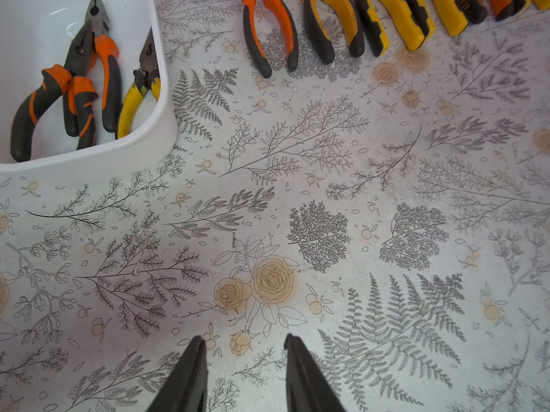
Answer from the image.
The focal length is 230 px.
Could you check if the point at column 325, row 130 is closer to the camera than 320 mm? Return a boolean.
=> True
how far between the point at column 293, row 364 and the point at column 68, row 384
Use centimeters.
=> Around 21.2 cm.
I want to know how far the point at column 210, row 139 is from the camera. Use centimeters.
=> Around 22.9 cm.
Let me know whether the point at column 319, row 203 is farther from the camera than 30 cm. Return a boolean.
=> False
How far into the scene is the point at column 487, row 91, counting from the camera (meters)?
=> Around 0.271 m.
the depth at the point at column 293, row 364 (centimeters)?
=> Around 7.6 cm.
